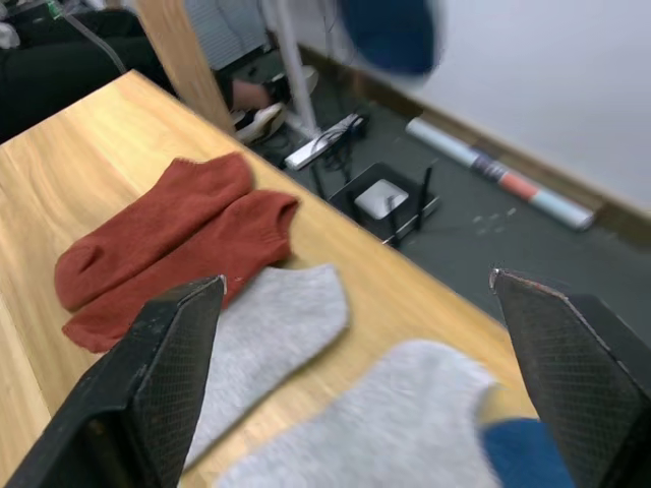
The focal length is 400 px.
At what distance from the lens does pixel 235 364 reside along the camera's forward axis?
9.90 inches

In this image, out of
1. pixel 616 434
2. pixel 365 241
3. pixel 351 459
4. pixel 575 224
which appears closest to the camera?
pixel 616 434

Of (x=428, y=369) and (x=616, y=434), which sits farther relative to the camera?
(x=428, y=369)

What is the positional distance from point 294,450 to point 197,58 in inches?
17.39

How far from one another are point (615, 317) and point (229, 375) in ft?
0.725

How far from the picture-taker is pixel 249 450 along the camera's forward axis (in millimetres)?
224

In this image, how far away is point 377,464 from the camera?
0.209 metres

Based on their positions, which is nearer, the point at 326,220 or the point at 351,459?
the point at 351,459

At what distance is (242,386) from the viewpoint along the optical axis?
243mm

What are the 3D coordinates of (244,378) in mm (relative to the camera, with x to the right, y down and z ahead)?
(-50, 85, 245)

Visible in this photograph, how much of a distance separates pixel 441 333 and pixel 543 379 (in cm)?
16.9

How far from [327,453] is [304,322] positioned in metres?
0.079

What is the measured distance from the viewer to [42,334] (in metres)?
0.287

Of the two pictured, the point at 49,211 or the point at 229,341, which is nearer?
the point at 229,341

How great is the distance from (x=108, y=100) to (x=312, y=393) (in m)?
0.446

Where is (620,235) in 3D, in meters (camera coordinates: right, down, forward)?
(0.763, -0.017, 1.006)

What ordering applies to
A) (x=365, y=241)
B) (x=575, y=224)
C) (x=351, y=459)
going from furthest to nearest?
(x=575, y=224) > (x=365, y=241) > (x=351, y=459)

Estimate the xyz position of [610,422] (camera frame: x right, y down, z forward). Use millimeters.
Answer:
(46, 29, 63)

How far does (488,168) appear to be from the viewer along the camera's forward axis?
1160 millimetres

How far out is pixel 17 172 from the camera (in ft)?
1.374

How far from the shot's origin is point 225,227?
0.317m

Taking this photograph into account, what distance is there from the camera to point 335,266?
11.24 inches

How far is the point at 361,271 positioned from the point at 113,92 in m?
0.418
